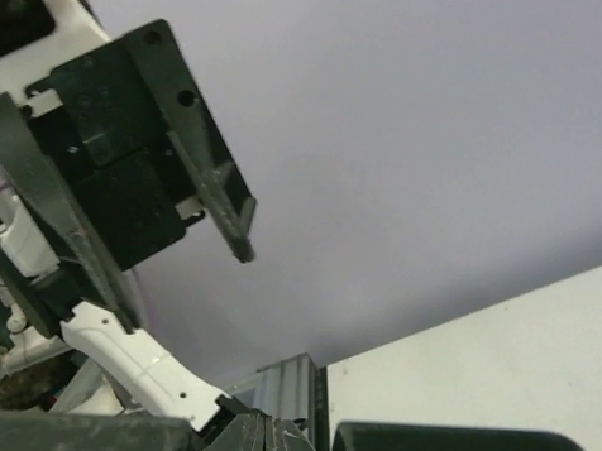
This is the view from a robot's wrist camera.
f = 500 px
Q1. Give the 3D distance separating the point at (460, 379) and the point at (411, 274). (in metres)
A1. 0.179m

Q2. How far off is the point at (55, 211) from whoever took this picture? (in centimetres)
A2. 19.5cm

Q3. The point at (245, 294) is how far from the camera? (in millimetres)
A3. 782mm

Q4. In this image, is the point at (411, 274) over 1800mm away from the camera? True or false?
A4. false

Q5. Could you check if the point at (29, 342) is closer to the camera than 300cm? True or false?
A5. true

